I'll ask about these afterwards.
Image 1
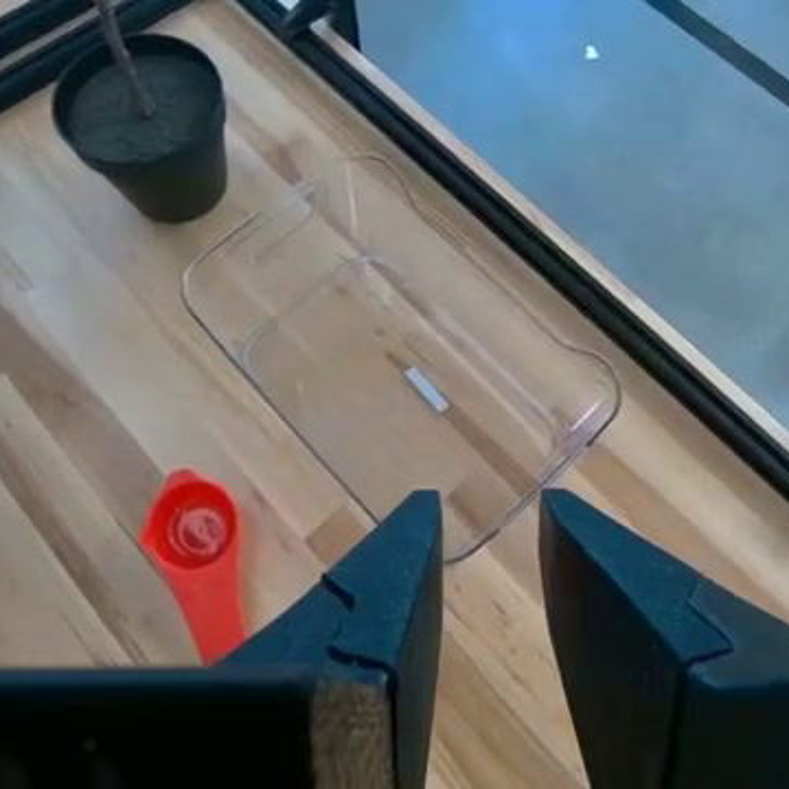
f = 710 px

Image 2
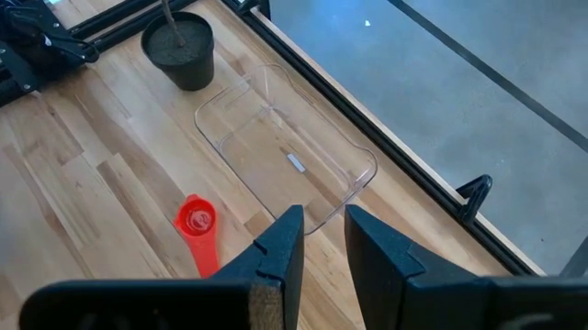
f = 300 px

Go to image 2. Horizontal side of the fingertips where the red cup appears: left
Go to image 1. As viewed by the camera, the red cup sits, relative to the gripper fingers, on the left.
